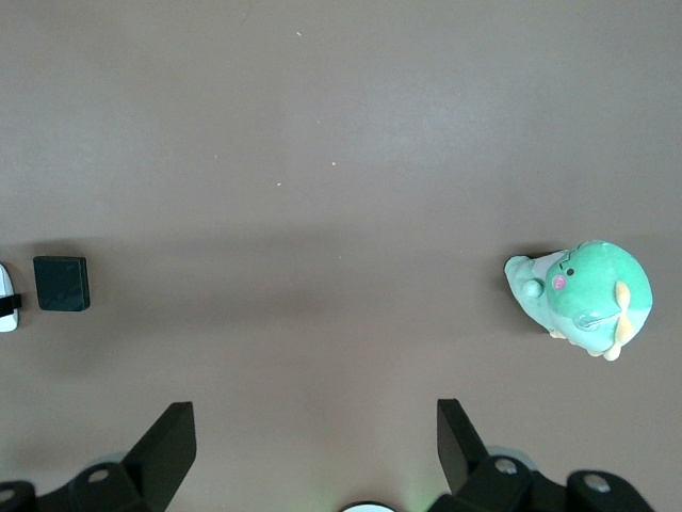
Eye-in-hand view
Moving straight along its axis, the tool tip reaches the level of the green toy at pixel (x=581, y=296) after 27.5 centimeters.
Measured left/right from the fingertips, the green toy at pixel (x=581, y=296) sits 26.9 centimeters right.
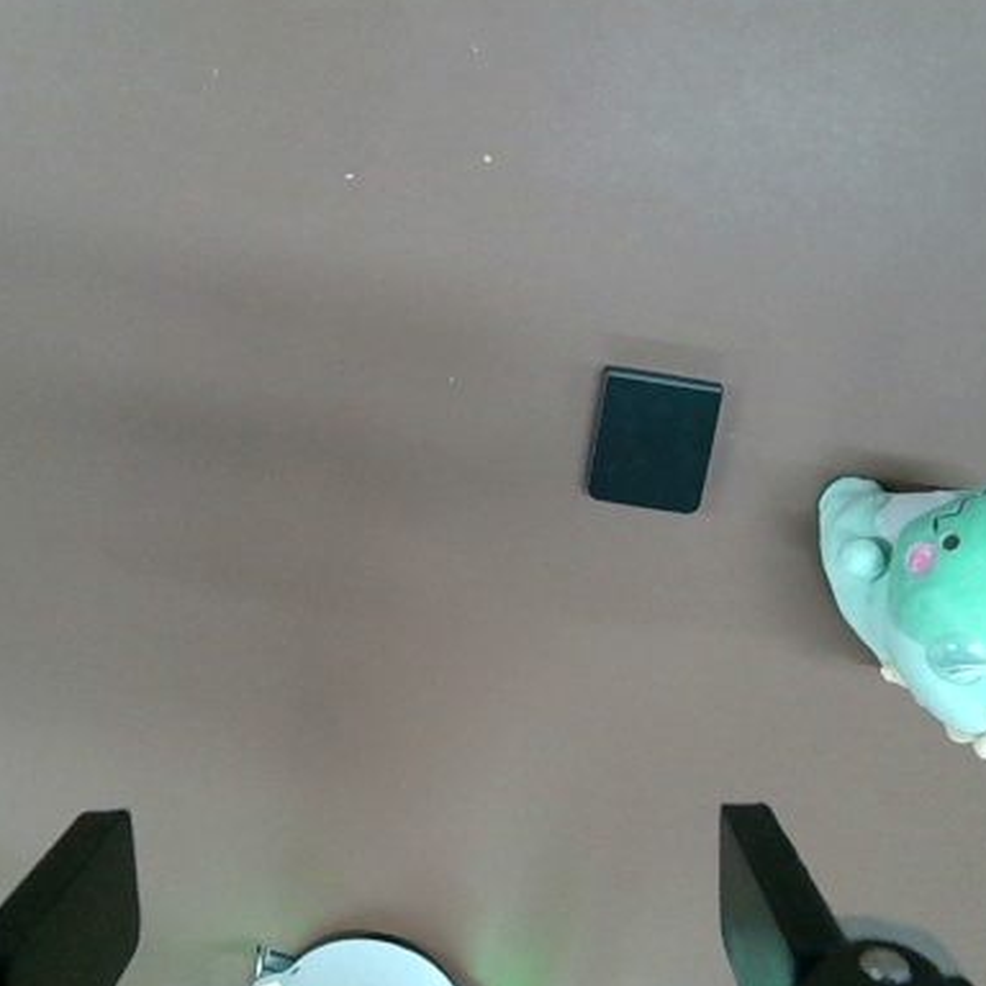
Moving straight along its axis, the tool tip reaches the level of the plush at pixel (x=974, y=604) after 28.8 centimeters.
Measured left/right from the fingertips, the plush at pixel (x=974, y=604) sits 23.5 centimeters right.
